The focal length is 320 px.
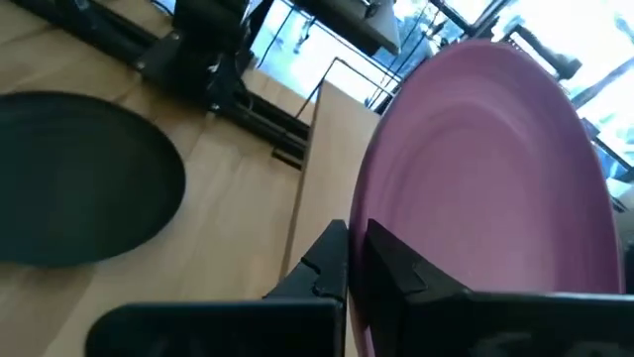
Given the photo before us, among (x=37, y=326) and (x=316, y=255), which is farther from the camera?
(x=37, y=326)

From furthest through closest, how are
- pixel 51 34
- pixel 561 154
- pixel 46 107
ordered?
pixel 51 34 → pixel 46 107 → pixel 561 154

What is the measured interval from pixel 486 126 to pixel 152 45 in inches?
19.13

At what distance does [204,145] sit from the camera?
440 mm

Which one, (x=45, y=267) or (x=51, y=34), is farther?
(x=51, y=34)

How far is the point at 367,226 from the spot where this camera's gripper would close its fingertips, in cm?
1.4

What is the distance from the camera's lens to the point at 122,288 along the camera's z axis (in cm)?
28.7

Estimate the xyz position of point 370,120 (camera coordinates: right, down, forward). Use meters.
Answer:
(0.065, -0.079, 0.433)

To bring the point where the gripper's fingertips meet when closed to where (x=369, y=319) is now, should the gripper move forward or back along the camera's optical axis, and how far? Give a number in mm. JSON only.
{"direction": "back", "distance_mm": 23}

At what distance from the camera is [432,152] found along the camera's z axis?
0.146 meters

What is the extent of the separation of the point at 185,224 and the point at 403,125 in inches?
11.85

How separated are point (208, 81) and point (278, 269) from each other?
0.282 metres

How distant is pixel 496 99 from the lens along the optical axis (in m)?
0.163

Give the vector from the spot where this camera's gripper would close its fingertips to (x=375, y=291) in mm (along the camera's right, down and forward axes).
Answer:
(3, 9, -30)

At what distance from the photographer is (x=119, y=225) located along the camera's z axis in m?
0.312

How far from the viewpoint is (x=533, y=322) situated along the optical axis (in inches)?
1.39

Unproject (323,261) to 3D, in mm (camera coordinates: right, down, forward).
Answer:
(0, 19, 73)

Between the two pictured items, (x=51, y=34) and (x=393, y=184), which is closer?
(x=393, y=184)

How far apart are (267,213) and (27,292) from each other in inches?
9.68

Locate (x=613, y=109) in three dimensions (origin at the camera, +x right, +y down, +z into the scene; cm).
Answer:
(310.6, -74.6, 339.6)

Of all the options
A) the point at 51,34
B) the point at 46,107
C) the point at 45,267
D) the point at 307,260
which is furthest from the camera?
the point at 51,34

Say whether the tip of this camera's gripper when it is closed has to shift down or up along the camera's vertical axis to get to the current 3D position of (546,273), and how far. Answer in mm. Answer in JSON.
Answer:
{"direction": "down", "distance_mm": 33}

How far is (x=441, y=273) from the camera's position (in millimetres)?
68

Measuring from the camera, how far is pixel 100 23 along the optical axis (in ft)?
1.409

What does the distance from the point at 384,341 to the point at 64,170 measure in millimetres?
366

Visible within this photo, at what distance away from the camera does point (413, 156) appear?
0.456 feet

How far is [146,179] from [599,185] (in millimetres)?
393
